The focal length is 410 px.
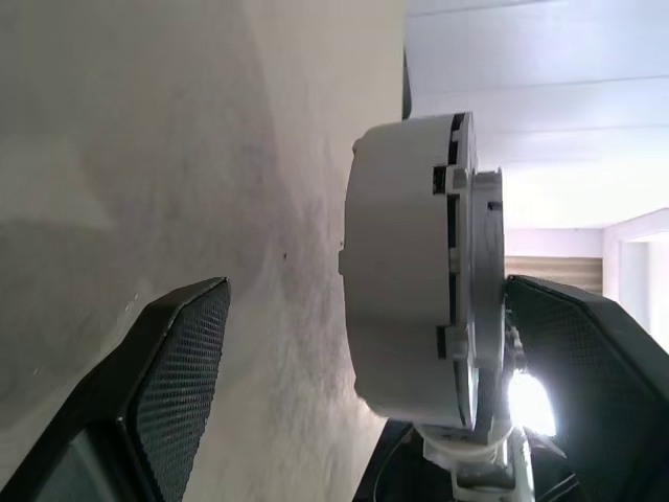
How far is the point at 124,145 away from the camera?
0.304 ft

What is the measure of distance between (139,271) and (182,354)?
37 mm

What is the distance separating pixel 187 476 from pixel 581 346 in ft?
0.241

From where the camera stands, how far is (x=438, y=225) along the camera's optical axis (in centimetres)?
9.4

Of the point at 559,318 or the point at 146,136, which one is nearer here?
the point at 559,318

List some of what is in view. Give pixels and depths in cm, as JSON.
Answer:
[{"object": "lid", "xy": [484, 273], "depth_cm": 10.0}]

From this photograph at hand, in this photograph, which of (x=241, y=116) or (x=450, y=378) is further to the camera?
(x=241, y=116)

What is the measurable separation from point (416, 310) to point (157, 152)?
7.5 cm

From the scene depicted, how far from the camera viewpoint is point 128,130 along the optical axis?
9.3 cm

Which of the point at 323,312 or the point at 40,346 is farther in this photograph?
the point at 323,312

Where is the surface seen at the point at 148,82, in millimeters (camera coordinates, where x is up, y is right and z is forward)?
(41, -45, 99)

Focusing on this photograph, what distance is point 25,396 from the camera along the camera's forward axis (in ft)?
0.237

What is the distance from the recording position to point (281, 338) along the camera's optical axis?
0.609ft

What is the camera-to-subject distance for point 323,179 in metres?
0.238

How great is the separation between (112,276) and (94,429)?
4.4cm

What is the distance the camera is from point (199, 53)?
11.8cm

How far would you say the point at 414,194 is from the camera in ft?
0.325

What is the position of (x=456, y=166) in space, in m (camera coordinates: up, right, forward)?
(0.021, 0.029, 0.100)
